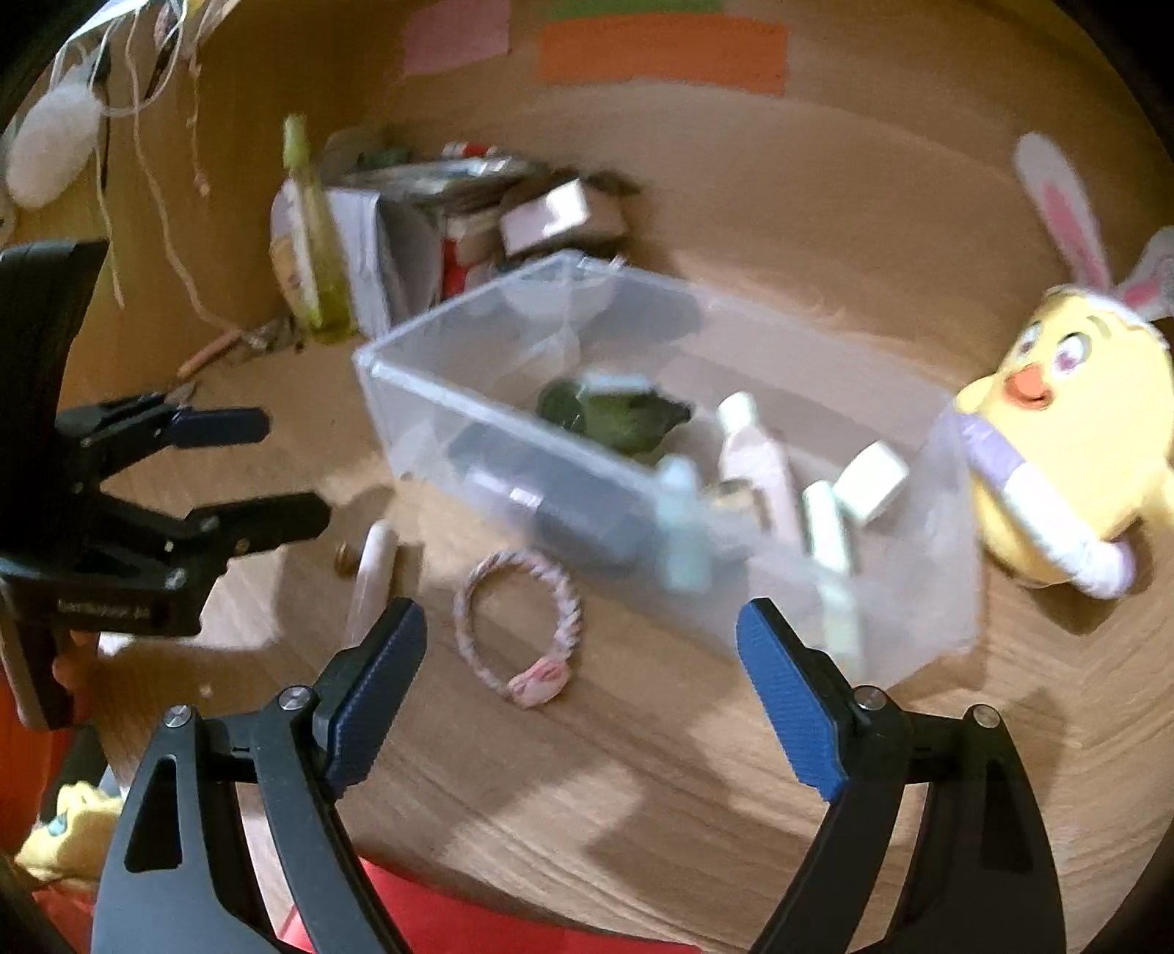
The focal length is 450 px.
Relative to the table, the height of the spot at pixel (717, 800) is 0.000 metres.
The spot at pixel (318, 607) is 0.000 metres above the table.
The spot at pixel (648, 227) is 0.084 metres above the table.
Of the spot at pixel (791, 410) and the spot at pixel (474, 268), the spot at pixel (791, 410) is lower.
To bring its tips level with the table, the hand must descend 0.049 metres.
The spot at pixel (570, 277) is 0.065 metres above the table.
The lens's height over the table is 0.167 metres.
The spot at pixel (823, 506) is 0.018 metres above the table.
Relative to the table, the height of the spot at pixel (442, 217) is 0.100 metres.
